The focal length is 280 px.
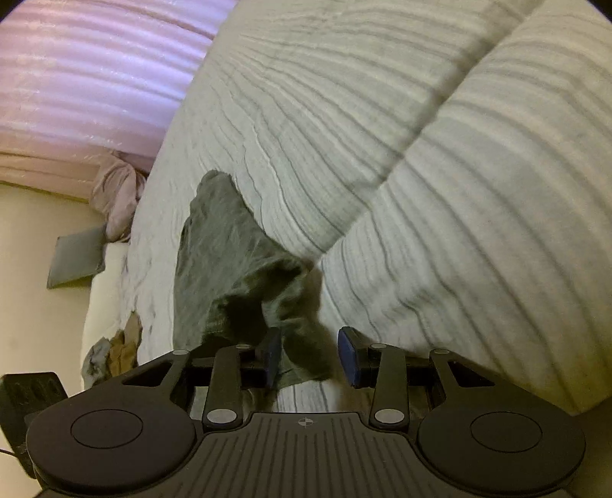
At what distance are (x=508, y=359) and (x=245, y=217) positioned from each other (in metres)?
0.265

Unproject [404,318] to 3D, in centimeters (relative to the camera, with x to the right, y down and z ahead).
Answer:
(5.1, 2.6, 13.4)

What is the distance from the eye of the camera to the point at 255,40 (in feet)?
1.644

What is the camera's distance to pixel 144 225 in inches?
42.72

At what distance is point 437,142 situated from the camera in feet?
0.466

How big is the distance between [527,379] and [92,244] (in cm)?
191.1

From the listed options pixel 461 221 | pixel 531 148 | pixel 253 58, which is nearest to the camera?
pixel 531 148

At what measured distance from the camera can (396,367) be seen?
7.9cm

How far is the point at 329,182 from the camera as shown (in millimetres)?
219

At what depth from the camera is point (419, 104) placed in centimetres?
15.7

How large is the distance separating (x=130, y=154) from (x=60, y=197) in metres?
0.728

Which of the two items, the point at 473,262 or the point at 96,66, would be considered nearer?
the point at 473,262

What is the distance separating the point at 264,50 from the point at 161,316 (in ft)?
2.034

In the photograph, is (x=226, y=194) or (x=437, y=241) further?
(x=226, y=194)

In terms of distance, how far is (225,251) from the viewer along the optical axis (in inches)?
11.55

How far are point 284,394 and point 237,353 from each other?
12.5 cm

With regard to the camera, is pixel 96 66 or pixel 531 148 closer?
pixel 531 148

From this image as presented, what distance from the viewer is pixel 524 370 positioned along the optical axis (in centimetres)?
8.2

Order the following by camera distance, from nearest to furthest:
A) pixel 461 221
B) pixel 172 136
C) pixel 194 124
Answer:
pixel 461 221
pixel 194 124
pixel 172 136

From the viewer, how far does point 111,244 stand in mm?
1496

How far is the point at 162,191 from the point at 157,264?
0.984 ft

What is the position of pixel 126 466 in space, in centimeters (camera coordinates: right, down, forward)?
(-3.5, 4.0, 3.8)

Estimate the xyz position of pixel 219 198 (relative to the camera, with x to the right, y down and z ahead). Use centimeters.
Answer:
(-10.4, -8.3, 34.5)
